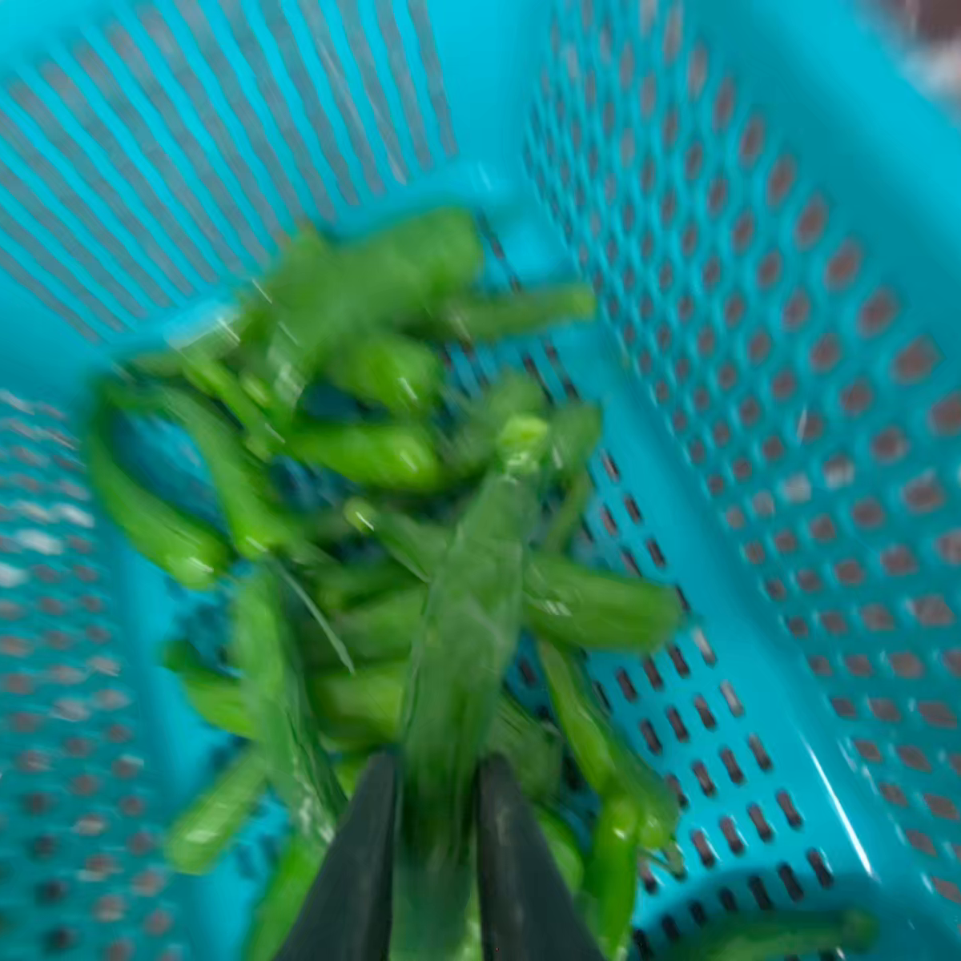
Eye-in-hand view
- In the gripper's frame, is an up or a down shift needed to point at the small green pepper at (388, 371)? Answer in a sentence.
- To aim directly at the small green pepper at (388, 371), the end effector must shift, in its own frame, up.
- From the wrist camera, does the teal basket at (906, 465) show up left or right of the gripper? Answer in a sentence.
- The lateral correction needed for the teal basket is to the right.
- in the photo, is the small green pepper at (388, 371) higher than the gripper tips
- Yes.
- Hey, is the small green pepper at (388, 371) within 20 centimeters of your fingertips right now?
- yes
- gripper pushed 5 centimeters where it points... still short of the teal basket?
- no
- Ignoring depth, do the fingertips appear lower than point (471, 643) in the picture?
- Yes.
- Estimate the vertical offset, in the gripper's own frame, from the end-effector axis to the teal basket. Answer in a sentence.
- Measured in the wrist cam image, the teal basket's vertical distance from the end effector's aim line is 4.0 centimeters up.
